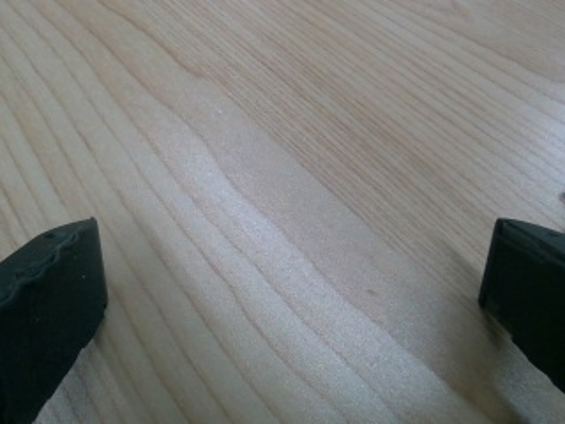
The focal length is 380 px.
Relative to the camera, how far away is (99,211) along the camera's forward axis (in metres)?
0.104

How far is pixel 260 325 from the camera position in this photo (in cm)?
9.3

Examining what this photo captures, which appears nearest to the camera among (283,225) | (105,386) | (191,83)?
(105,386)

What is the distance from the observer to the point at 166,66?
130mm

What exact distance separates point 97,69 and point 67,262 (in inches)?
3.44

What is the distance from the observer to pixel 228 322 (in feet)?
0.304

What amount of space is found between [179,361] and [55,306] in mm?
34

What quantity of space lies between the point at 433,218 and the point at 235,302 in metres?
0.059

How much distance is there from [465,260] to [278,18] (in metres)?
0.106

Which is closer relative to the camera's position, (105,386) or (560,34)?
(105,386)

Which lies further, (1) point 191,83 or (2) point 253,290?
(1) point 191,83

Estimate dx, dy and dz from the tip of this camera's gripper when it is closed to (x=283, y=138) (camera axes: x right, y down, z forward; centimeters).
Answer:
(-0.2, -3.1, 0.5)

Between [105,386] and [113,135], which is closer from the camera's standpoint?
[105,386]

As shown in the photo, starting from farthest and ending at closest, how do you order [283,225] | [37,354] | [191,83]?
[191,83] → [283,225] → [37,354]

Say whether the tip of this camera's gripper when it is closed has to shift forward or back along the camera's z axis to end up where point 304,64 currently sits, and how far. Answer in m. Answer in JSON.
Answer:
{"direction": "forward", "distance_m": 0.020}

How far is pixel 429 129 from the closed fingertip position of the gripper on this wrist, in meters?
0.056

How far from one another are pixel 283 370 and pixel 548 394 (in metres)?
0.060

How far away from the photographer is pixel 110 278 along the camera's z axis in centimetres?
9.6

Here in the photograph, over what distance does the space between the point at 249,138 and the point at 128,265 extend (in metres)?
0.051

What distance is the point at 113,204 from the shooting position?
0.105 meters

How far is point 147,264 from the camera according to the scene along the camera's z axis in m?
0.098

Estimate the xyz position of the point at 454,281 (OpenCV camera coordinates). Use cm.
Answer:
(4.4, 1.8, 10.0)

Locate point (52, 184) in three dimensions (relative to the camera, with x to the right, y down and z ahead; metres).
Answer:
(-0.067, -0.008, 0.107)

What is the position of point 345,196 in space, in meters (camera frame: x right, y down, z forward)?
(0.018, -0.004, 0.110)

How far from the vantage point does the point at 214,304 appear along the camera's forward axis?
0.094 m

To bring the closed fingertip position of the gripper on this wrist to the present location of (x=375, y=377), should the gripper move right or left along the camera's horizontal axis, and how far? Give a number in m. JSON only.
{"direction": "right", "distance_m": 0.019}

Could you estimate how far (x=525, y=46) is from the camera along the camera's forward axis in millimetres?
141
